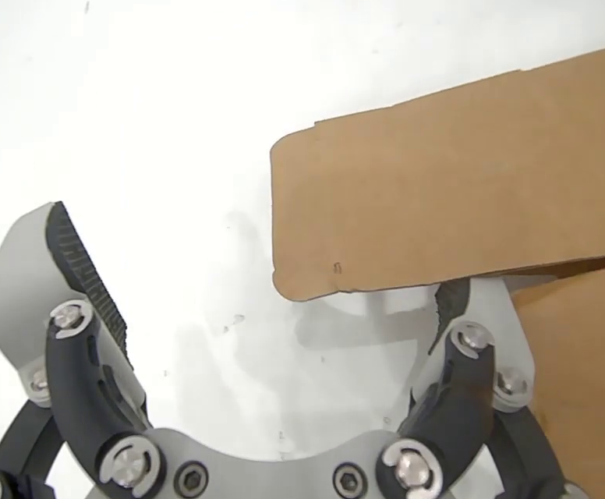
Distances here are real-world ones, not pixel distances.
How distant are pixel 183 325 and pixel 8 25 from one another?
324mm

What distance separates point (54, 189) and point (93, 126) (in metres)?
0.05

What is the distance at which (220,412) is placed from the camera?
0.18 m

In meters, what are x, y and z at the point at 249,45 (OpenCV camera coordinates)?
(-0.030, -0.115, 0.200)

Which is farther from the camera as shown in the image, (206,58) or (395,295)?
(206,58)

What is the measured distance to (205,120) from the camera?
0.20 metres

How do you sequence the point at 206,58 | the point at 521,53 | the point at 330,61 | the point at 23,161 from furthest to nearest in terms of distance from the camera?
1. the point at 23,161
2. the point at 206,58
3. the point at 330,61
4. the point at 521,53

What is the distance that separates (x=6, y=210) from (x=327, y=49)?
10.02 inches

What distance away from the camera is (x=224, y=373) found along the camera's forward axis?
18.1 cm

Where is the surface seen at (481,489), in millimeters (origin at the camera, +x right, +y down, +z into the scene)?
(56, 75, 124)

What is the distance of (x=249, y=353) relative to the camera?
178mm

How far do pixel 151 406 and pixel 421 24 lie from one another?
23.0cm

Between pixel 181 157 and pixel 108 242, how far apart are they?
0.226 feet

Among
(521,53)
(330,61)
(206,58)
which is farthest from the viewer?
(206,58)

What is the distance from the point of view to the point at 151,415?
0.19 m

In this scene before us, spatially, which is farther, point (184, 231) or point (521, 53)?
point (184, 231)

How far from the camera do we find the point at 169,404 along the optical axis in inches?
7.39

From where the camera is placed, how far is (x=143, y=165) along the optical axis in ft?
0.70

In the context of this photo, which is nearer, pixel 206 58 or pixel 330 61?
pixel 330 61

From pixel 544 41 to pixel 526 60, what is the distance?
0.01m

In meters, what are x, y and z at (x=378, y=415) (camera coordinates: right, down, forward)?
(0.030, 0.067, 0.158)

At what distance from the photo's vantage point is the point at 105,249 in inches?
8.51

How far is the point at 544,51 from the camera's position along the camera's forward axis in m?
0.15
